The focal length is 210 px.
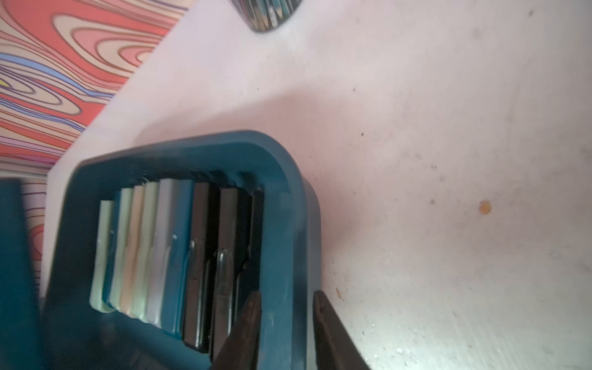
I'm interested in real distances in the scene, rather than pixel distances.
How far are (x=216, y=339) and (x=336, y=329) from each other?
0.143 metres

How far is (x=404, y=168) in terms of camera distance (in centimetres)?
14.8

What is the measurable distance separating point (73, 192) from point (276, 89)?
11.68 inches

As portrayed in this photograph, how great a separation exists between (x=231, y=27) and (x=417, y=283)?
31.7 cm

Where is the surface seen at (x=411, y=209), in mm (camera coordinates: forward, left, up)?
(143, -86, -16)

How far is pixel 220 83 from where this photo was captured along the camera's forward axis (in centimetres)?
25.5

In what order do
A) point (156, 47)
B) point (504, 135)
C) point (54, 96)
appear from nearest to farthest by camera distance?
point (504, 135)
point (156, 47)
point (54, 96)

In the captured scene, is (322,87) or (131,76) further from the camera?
(131,76)

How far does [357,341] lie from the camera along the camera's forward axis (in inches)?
5.90

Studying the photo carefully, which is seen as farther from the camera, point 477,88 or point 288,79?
point 288,79

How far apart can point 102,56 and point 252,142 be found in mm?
438

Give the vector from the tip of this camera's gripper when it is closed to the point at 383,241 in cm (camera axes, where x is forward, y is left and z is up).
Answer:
(5.4, -6.8, 1.2)

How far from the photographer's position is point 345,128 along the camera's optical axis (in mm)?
172

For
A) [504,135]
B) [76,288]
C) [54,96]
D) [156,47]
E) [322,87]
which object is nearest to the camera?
[504,135]

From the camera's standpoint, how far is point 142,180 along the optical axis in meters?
0.253

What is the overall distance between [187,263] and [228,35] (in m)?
0.253

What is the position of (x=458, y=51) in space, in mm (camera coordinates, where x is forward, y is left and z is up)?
(142, -118, 85)

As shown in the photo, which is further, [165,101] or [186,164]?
[165,101]

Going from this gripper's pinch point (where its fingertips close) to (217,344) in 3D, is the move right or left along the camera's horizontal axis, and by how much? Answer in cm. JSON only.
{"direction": "left", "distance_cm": 5.7}

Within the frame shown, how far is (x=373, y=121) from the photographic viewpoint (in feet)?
0.533

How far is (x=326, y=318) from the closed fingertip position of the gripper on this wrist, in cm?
2.4

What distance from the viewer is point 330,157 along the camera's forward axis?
0.574ft

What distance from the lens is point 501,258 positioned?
0.120 metres

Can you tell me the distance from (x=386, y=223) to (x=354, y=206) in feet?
0.080

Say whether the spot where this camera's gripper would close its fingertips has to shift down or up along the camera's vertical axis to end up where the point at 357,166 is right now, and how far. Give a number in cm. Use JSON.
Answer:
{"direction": "up", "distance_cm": 6.4}

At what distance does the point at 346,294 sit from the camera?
0.516 feet

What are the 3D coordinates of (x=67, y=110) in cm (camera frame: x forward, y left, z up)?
(44.7, 47.5, 15.0)
